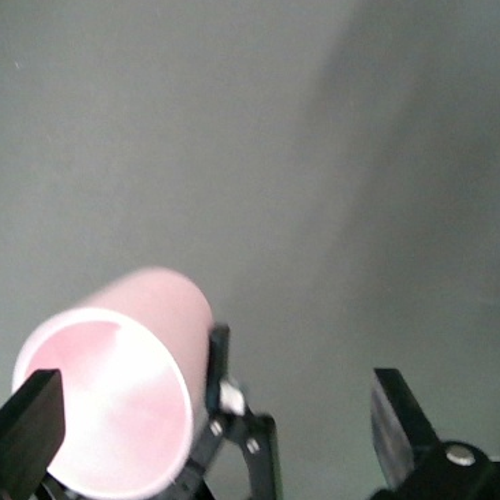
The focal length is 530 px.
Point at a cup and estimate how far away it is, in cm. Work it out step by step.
Pixel: (116, 398)
Edge pixels: (89, 298), (170, 483)
Span in pixels = √((170 - 89)² + (483 - 298)²) = 202 px
Physical span ≈ 9.1 cm
Distance from the camera = focal length · physical span / span in pixels = 530 · 9.1 / 202 = 23.9 cm
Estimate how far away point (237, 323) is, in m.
0.664
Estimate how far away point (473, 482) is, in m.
0.096
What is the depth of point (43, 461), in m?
0.138
